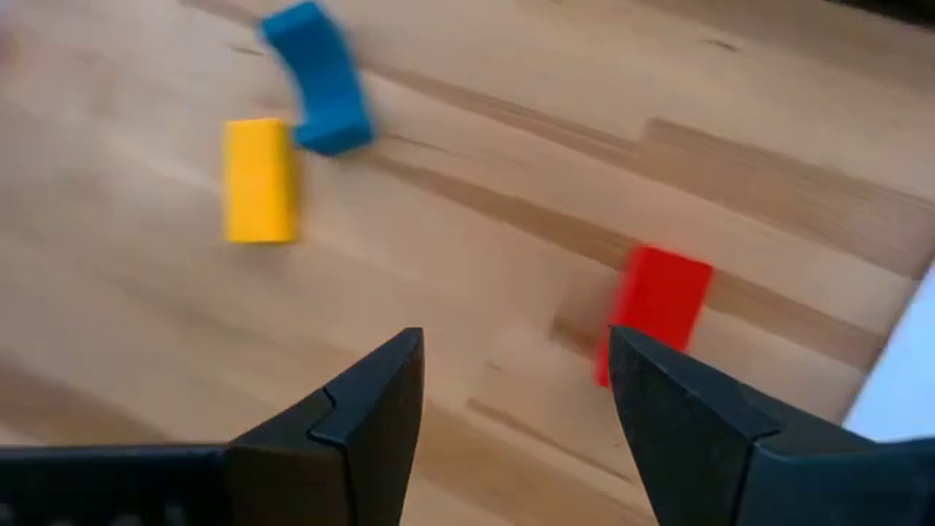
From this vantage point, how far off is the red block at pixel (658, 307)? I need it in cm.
19.3 cm
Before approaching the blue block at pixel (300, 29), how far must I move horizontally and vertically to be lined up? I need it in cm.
Left by 9.3 cm and up by 8.1 cm
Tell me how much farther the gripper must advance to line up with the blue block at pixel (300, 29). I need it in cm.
14.5 cm
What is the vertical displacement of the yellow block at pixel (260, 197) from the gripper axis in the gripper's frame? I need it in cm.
Up by 0.4 cm
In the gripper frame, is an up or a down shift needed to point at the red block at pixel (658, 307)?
Down
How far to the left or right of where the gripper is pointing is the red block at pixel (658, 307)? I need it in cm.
Right by 6.3 cm
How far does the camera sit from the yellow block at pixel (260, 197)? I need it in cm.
23.6 cm
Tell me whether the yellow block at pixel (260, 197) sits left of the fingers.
Yes
